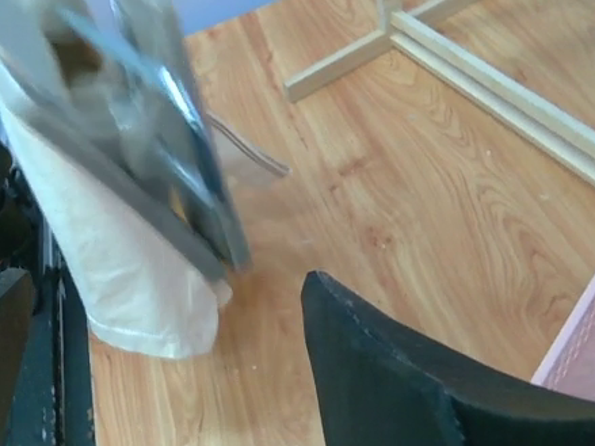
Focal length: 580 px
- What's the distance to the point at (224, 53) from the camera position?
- Measured from the camera, the point at (224, 53) is 28.6 inches away.
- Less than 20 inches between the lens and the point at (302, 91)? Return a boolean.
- false
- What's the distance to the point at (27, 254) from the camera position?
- The camera is separated from the point at (27, 254) by 22.2 inches.
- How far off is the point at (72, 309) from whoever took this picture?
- The range from the camera to the point at (72, 309) is 21.0 inches.
